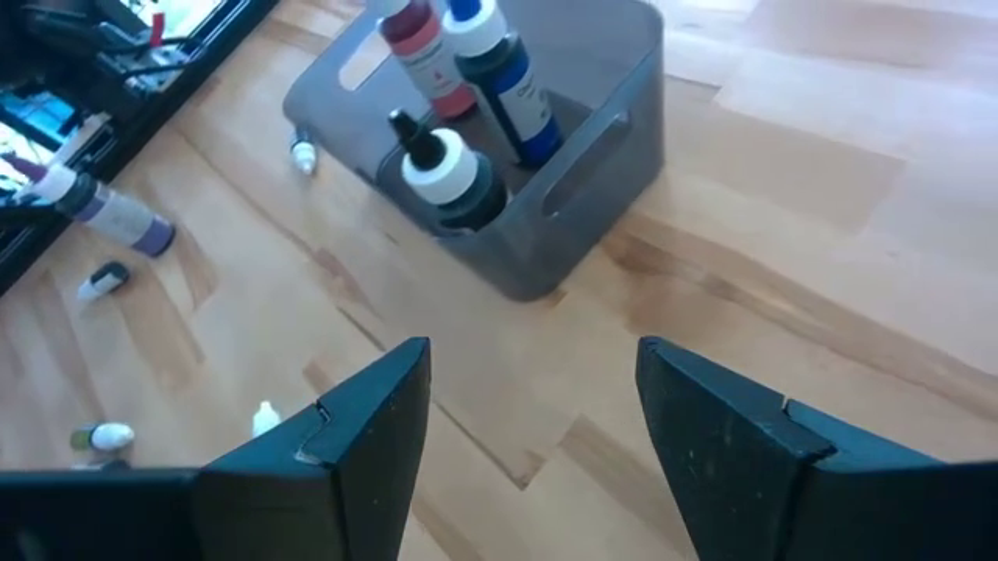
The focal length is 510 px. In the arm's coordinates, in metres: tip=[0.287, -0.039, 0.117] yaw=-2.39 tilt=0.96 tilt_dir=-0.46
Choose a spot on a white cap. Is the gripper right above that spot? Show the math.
White cap: pixel (438, 184)
Where the gripper would land: (662, 458)
Offset right in the picture ≈ -0.052 m
Offset up in the picture ≈ 0.090 m
Picture right, in the arm's axes = (cos(yaw), sin(yaw)) = (cos(-2.39), sin(-2.39)) = (-0.731, -0.683)
Picture up, in the arm's axes = (-sin(yaw), cos(yaw)) = (0.683, -0.731)
Move = offset right × picture right + offset up × picture up = -0.052 × (-0.731, -0.683) + 0.090 × (0.683, -0.731) = (0.099, -0.030) m
Goal = tip + move = (0.287, -0.039) + (0.099, -0.030) = (0.386, -0.069) m
Length of the move = √(0.099² + (-0.030)²) = 0.103 m
Lined up (within 0.02 m)? 0.103 ≥ 0.02, so no
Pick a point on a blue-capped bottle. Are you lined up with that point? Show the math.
Blue-capped bottle: pixel (487, 44)
Where the gripper would land: (662, 458)
Offset right in the picture ≈ -0.035 m
Offset up in the picture ≈ 0.171 m
Picture right, in the arm's axes = (cos(yaw), sin(yaw)) = (cos(-2.39), sin(-2.39)) = (-0.731, -0.683)
Picture up, in the arm's axes = (-sin(yaw), cos(yaw)) = (0.683, -0.731)
Move = offset right × picture right + offset up × picture up = -0.035 × (-0.731, -0.683) + 0.171 × (0.683, -0.731) = (0.142, -0.101) m
Goal = tip + move = (0.287, -0.039) + (0.142, -0.101) = (0.429, -0.140) m
Length of the move = √(0.142² + (-0.101)²) = 0.174 m
Lined up (within 0.02 m)? 0.174 ≥ 0.02, so no
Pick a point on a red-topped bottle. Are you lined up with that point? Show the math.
Red-topped bottle: pixel (410, 28)
Where the gripper would land: (662, 458)
Offset right in the picture ≈ -0.091 m
Offset up in the picture ≈ 0.233 m
Picture right, in the arm's axes = (cos(yaw), sin(yaw)) = (cos(-2.39), sin(-2.39)) = (-0.731, -0.683)
Picture up, in the arm's axes = (-sin(yaw), cos(yaw)) = (0.683, -0.731)
Move = offset right × picture right + offset up × picture up = -0.091 × (-0.731, -0.683) + 0.233 × (0.683, -0.731) = (0.226, -0.108) m
Goal = tip + move = (0.287, -0.039) + (0.226, -0.108) = (0.513, -0.147) m
Length of the move = √(0.226² + (-0.108)²) = 0.250 m
Lined up (within 0.02 m)? 0.250 ≥ 0.02, so no
